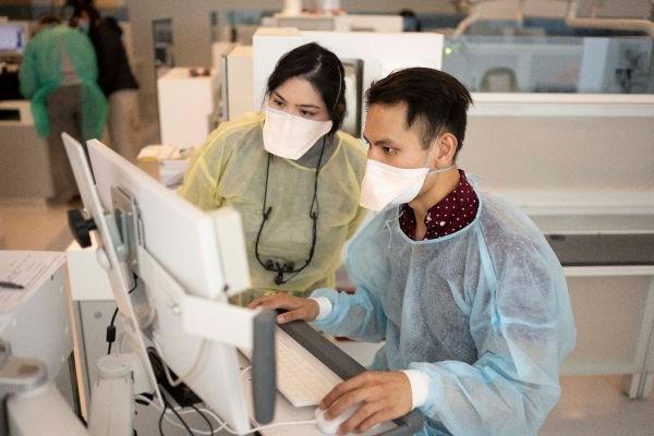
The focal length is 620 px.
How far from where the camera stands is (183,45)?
7.23 meters

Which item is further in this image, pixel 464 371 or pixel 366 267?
pixel 366 267

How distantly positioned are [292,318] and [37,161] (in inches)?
146

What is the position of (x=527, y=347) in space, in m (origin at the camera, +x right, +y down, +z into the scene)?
(0.32, 0.21, 0.98)

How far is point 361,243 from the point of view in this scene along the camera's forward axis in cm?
129

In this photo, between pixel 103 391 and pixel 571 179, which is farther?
pixel 571 179

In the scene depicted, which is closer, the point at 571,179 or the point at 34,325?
the point at 34,325

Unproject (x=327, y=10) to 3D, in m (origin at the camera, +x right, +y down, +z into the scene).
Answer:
(0.00, -1.42, 4.20)

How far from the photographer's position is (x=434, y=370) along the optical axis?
3.16 feet

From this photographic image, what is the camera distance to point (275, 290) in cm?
152

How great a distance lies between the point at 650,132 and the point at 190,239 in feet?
7.62

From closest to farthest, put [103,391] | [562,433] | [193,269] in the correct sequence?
[193,269]
[103,391]
[562,433]

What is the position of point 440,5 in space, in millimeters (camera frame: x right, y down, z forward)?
(1357, -2525, 7344)

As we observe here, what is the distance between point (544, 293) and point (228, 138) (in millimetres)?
845

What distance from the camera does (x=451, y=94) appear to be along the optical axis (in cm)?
107

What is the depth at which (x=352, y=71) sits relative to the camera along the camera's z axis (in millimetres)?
1870

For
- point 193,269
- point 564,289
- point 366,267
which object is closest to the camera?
point 193,269

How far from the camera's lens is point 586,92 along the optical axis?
7.85ft

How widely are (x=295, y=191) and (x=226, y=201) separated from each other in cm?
17

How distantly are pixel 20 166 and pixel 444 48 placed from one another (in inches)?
129

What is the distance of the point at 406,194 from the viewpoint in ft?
3.64

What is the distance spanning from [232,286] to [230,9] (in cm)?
718

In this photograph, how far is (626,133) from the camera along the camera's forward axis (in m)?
2.41
